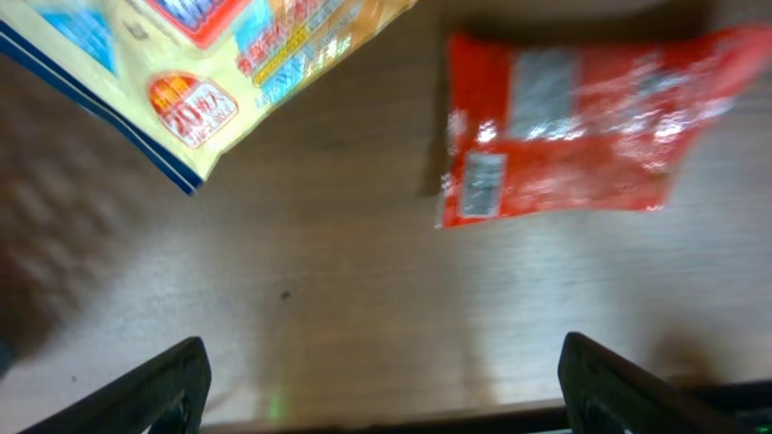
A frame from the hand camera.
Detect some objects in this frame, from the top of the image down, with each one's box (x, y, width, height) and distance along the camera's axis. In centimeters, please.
yellow snack bag: [0, 0, 416, 193], 18.2 cm
red plastic packet: [441, 25, 331, 202], 21.0 cm

